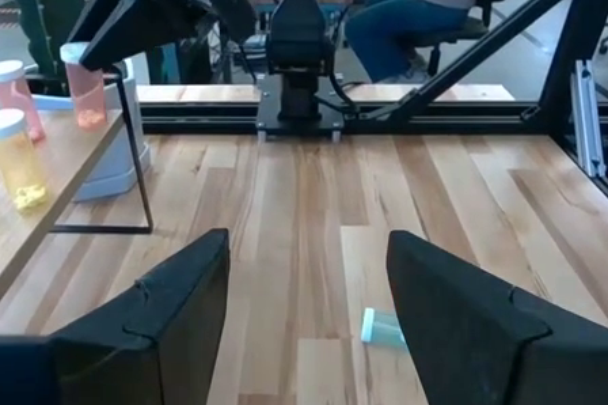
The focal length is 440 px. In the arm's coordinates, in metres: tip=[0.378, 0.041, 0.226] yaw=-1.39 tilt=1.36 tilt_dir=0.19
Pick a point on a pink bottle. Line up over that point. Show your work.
Pink bottle: at (4, 74)
Where the gripper would land: below the picture
Gap right in the picture ~ -0.212 m
Gap up in the picture ~ 0.227 m
Picture right, in the arm's axes = (cos(yaw), sin(yaw)) = (cos(-1.39), sin(-1.39)) = (0.180, -0.984)
Picture up, in the arm's axes = (-sin(yaw), cos(yaw)) = (0.984, 0.180)
Move = gap right * picture right + gap up * picture up = -0.212 * (0.180, -0.984) + 0.227 * (0.984, 0.180) = (0.185, 0.249) m
Goal = tip + move = (0.378, 0.041) + (0.185, 0.249) = (0.563, 0.290) m
Length of the move = sqrt(0.185**2 + 0.249**2) = 0.310 m
Already lined up (within 0.02 m)? 0.310 >= 0.02, so no
